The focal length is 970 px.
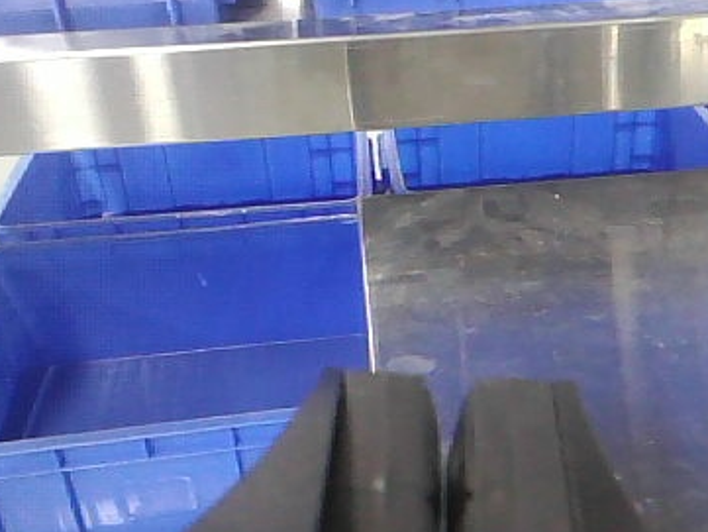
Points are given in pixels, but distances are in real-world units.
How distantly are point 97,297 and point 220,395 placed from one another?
0.182 m

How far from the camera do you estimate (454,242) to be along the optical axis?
21.49 inches

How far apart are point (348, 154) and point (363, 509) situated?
1329 millimetres

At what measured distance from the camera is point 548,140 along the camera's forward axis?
124.0cm

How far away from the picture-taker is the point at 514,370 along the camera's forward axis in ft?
1.469

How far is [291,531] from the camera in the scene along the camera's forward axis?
83 millimetres

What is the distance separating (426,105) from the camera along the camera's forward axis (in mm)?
561

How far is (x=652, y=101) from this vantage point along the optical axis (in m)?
0.564

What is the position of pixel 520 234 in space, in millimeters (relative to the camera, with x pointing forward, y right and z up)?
(546, 95, 18)

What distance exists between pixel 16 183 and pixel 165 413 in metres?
0.334

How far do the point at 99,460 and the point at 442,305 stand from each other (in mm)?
441

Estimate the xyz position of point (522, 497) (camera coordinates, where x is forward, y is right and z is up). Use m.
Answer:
(0.091, 0.016, -0.022)

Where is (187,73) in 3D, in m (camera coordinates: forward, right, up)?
(0.549, -0.094, 0.109)

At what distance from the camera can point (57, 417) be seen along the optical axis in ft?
3.626

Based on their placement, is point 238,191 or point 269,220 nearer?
point 269,220

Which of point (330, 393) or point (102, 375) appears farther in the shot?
point (102, 375)

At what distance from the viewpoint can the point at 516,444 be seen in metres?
0.099

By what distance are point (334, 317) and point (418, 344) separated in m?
0.695

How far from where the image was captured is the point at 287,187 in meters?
1.430

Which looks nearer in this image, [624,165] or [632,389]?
[632,389]

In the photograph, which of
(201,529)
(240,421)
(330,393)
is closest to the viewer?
(201,529)

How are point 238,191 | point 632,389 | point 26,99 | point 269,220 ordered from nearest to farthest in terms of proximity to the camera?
point 632,389
point 26,99
point 269,220
point 238,191

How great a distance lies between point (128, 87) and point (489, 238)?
22.1cm
